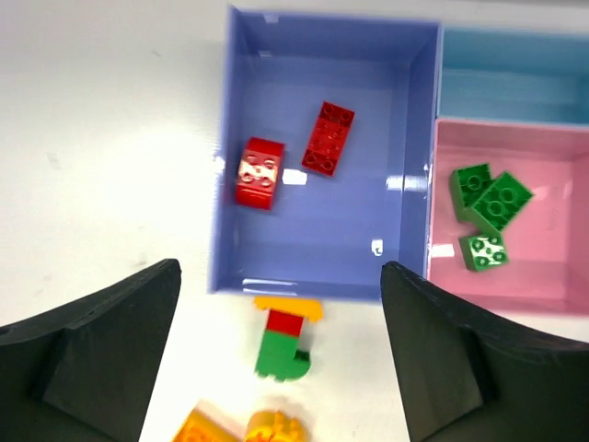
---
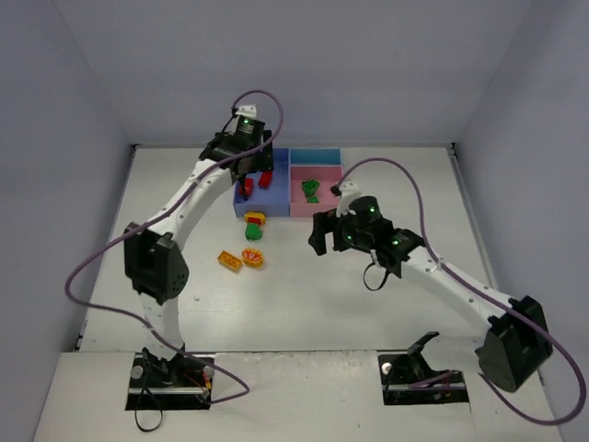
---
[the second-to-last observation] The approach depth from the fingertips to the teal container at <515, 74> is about 248 mm.
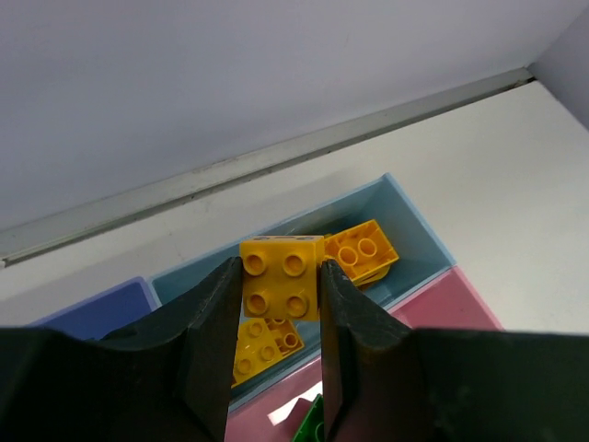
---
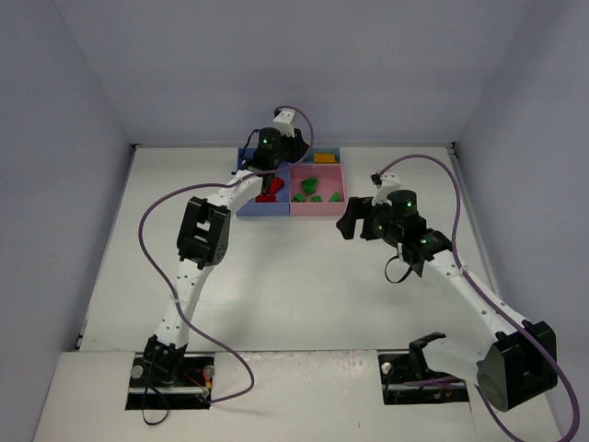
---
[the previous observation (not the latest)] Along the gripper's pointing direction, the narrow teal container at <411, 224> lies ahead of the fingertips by 69 mm.
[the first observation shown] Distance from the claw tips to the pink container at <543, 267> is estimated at 316 mm.
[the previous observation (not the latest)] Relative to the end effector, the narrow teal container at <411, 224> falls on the right.
